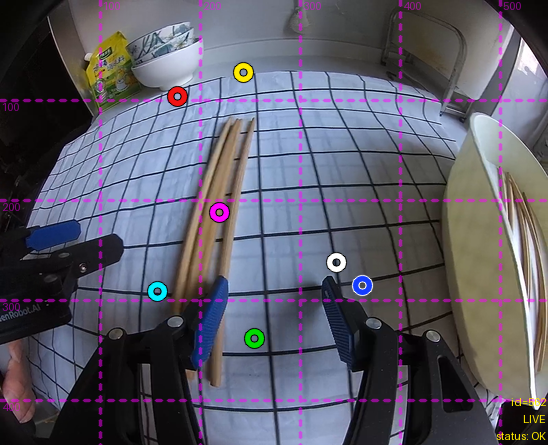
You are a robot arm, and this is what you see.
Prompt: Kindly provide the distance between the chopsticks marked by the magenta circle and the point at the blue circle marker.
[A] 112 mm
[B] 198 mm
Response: A

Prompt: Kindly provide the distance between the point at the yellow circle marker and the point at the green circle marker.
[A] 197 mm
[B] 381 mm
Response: B

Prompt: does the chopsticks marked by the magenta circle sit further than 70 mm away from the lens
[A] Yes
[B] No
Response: A

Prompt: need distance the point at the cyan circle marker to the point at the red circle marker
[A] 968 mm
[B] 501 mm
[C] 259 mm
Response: C

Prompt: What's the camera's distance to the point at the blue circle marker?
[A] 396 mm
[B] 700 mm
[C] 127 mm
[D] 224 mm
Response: C

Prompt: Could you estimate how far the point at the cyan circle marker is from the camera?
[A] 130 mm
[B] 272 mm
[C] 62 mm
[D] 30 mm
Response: A

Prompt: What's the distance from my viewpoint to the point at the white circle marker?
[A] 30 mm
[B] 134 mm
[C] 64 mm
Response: B

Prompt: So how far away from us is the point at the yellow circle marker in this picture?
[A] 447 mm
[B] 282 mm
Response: B

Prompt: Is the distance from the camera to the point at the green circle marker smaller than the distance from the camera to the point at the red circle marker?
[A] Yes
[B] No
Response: A

